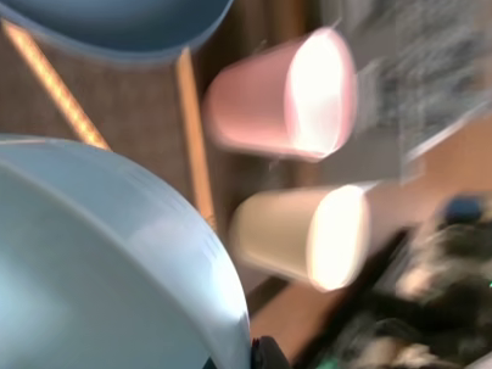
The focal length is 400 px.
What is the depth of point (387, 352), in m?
0.515
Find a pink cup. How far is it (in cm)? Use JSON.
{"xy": [281, 95], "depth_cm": 23.4}
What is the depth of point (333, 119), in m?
0.265
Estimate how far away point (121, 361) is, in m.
0.129
